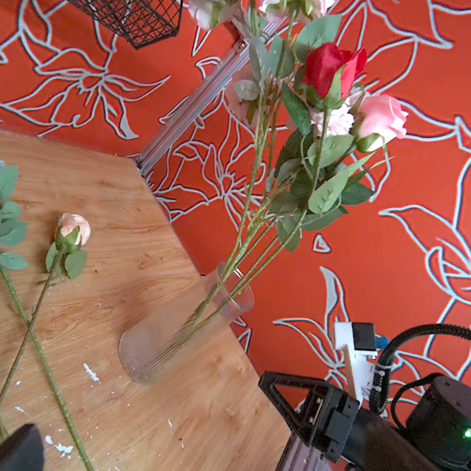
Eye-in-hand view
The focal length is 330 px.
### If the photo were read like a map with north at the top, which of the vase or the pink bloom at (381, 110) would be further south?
the vase

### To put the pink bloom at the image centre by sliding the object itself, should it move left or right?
left

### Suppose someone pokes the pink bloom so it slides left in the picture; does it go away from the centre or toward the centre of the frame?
toward the centre

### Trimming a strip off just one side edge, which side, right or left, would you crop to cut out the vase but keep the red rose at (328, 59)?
left

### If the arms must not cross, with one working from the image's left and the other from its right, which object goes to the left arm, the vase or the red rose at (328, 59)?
the vase

